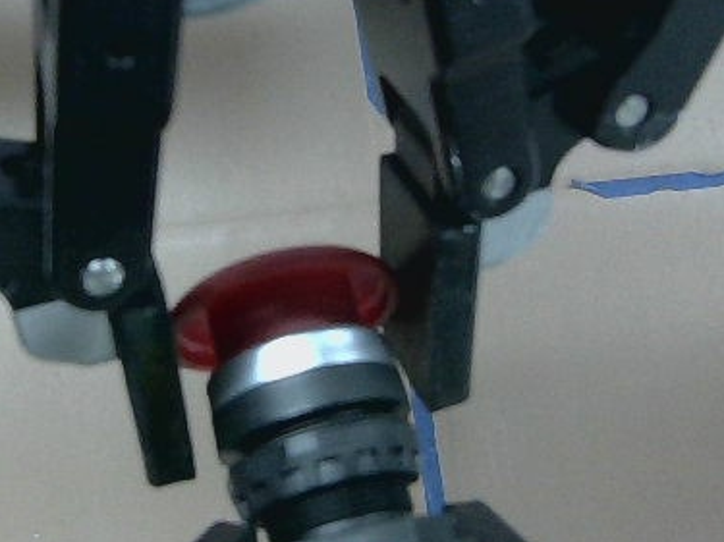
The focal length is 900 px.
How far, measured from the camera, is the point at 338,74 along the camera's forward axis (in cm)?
50.4

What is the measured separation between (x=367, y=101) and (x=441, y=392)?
1.235 ft

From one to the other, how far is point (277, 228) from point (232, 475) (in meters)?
0.366

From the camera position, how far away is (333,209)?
49.4 cm

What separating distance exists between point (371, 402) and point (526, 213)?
0.034 metres

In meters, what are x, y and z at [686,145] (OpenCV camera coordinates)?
(0.182, -0.071, 0.522)

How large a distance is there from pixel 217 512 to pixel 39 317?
14.74 inches

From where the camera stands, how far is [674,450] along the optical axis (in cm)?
49.8

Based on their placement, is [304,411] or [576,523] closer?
[304,411]

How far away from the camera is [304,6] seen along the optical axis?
1.665ft

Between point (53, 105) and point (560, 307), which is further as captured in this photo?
point (560, 307)

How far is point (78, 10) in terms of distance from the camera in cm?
8.5

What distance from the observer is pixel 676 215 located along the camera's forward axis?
0.516 meters

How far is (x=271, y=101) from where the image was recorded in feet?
1.633

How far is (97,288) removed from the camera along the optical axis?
0.106 metres

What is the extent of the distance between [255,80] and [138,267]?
407mm

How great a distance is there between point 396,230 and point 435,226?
1.5 centimetres

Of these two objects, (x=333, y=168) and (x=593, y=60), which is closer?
(x=593, y=60)

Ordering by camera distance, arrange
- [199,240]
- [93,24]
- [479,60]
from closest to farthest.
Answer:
[93,24]
[479,60]
[199,240]

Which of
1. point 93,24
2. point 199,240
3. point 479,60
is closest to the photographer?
point 93,24

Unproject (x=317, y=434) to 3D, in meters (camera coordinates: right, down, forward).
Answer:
(-0.006, 0.022, 0.120)

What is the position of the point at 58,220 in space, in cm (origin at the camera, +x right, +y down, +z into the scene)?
(-3.5, -0.6, 10.0)

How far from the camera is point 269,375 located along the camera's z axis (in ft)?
0.401
